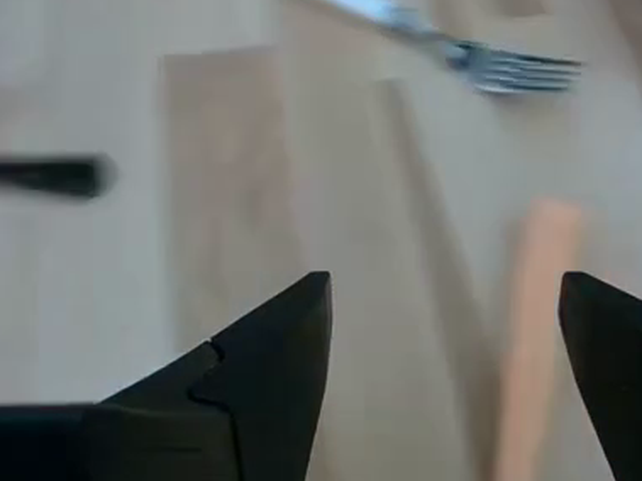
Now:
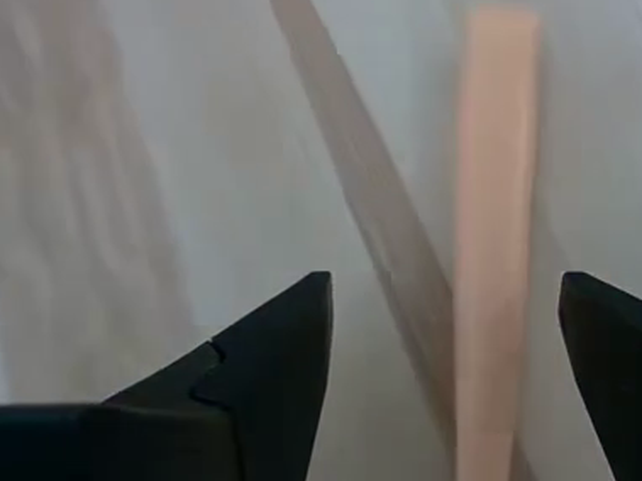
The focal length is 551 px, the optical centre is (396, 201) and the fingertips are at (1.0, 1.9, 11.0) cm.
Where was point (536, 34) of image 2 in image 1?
[577, 223]
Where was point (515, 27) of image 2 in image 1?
[565, 219]
